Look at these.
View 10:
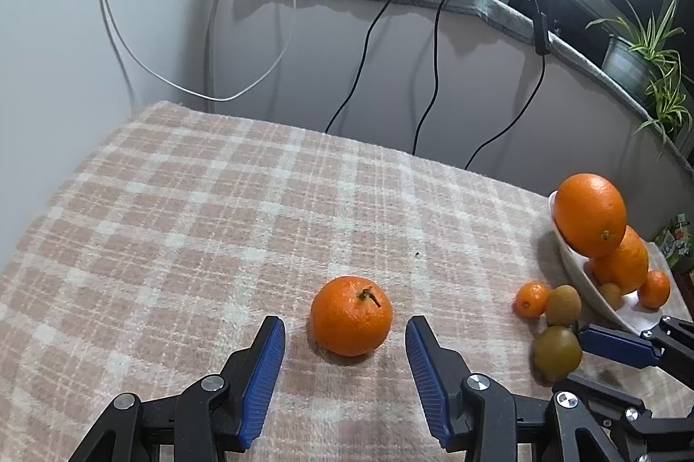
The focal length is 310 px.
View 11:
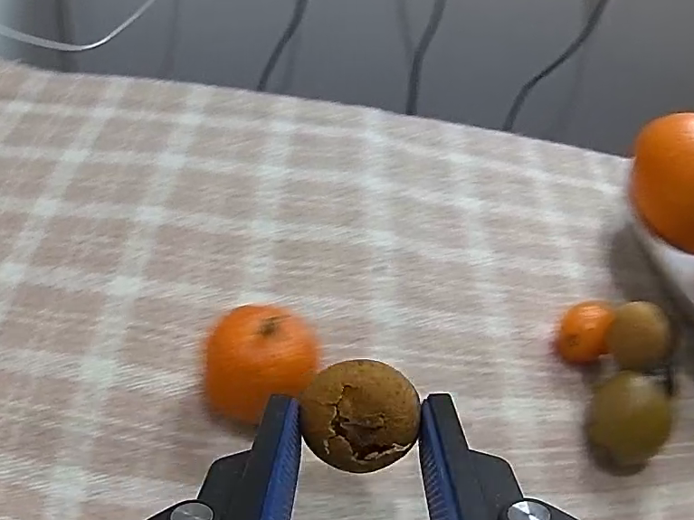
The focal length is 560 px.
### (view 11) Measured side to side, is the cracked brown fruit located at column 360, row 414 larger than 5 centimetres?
no

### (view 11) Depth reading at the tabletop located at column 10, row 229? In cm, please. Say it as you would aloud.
twenty centimetres

